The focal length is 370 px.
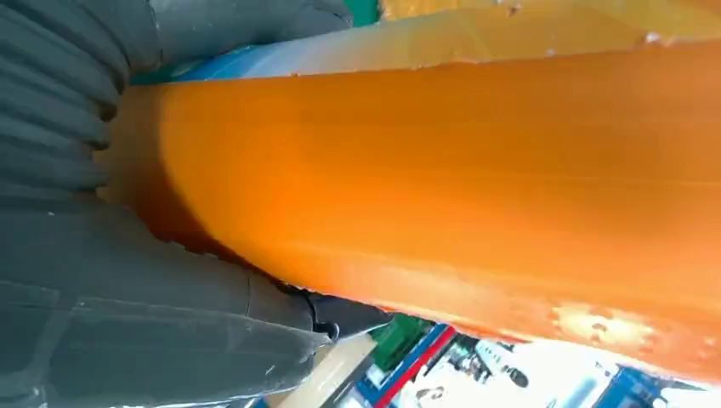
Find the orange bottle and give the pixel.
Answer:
(443,195)

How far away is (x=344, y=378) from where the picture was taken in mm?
880
